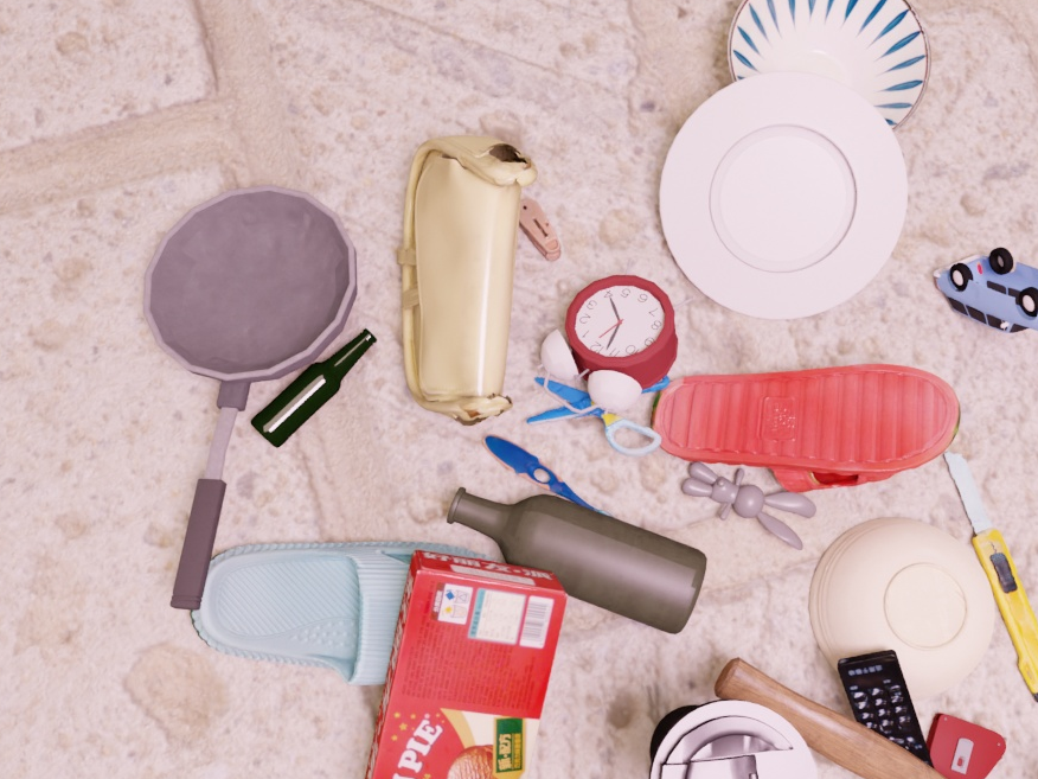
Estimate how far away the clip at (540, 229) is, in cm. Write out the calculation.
Opposite edges: (521, 200), (557, 260)
Real size across the view ≈ 6.0 cm
Apparent size = √((557 - 521)² + (260 - 200)²) = 70 px
Focal length ≈ 1090 px
Depth = focal length × real size / apparent size = 1090 × 6.0 / 70 = 93.4 cm
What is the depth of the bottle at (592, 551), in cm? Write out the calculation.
Opposite edges: (450, 504), (697, 596)
Real size across the view ≈ 21.2 cm
Apparent size = √((697 - 450)² + (596 - 504)²) = 264 px
Depth = focal length × real size / apparent size = 1090 × 21.2 / 264 = 87.5 cm
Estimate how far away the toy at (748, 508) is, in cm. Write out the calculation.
Opposite edges: (687, 466), (812, 517)
Real size across the view ≈ 11.2 cm
Apparent size = √((812 - 687)² + (517 - 466)²) = 135 px
Depth = focal length × real size / apparent size = 1090 × 11.2 / 135 = 90.4 cm
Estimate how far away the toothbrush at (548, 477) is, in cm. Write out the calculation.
Opposite edges: (483, 440), (607, 514)
Real size across the view ≈ 12.0 cm
Apparent size = √((607 - 483)² + (514 - 440)²) = 144 px
Depth = focal length × real size / apparent size = 1090 × 12.0 / 144 = 90.8 cm
